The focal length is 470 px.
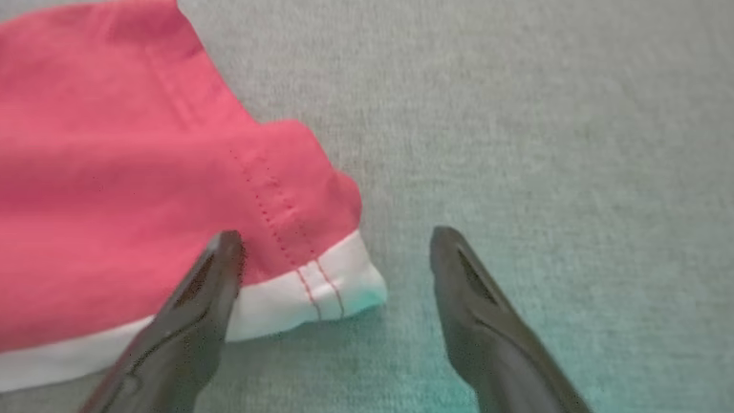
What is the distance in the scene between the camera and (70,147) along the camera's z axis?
0.12m

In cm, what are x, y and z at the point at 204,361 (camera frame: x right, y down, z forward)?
(-2.9, 2.7, 8.0)

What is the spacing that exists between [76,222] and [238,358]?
0.174 ft

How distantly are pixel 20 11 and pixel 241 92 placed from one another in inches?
4.32

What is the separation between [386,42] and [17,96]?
0.13 meters

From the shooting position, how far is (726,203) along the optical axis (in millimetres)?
145

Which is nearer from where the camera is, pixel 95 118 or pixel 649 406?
pixel 649 406

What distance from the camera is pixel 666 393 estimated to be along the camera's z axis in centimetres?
11.5

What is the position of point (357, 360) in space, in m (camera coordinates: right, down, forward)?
(-0.002, 0.037, 0.114)

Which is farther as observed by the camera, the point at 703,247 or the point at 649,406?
the point at 703,247

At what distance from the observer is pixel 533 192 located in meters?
0.14

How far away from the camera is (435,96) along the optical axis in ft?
0.53

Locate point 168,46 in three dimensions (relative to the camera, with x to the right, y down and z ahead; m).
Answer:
(-0.068, -0.055, 0.156)

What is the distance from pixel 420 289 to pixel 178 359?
68mm

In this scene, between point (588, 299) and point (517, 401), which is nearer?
point (517, 401)

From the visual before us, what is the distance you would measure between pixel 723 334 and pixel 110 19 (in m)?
0.20

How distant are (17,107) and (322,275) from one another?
0.374 ft

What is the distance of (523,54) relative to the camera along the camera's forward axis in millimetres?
178

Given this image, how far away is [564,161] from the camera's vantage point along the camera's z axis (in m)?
0.15

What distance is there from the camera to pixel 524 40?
0.18 metres

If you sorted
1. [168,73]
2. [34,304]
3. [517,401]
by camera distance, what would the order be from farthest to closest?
[168,73] > [34,304] > [517,401]

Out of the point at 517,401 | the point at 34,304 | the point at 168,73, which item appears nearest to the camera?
the point at 517,401

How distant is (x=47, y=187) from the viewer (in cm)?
11.3
